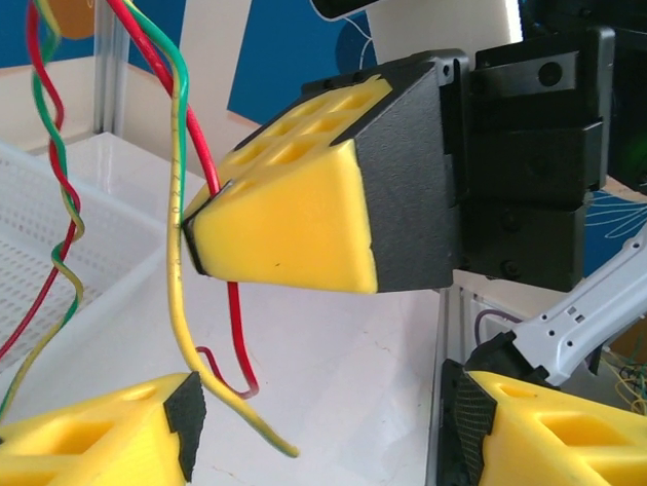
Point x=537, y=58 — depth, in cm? 10.7
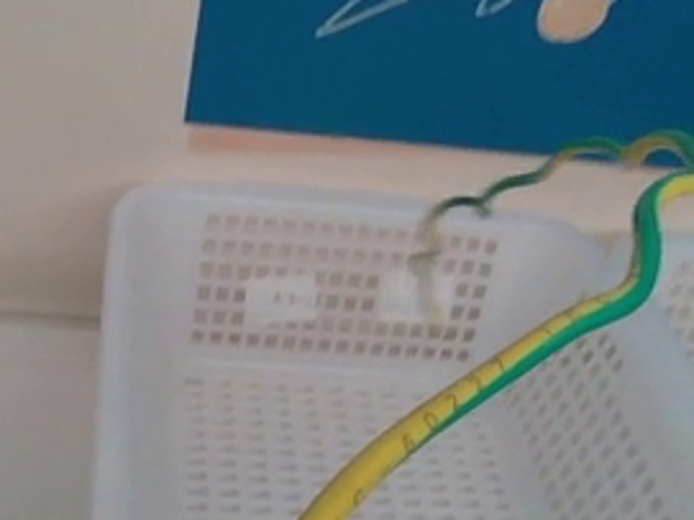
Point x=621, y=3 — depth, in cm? 53.0
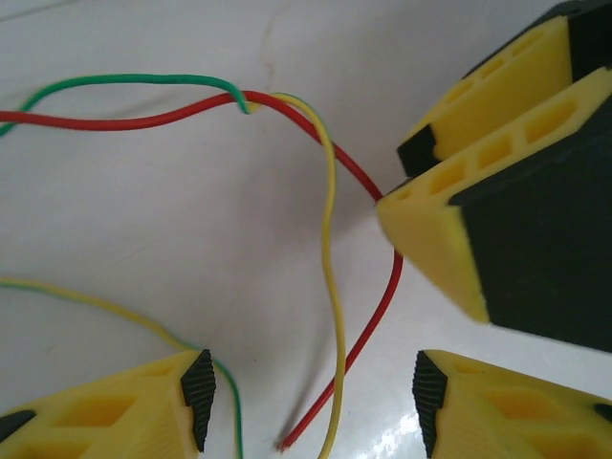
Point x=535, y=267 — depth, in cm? 7.4
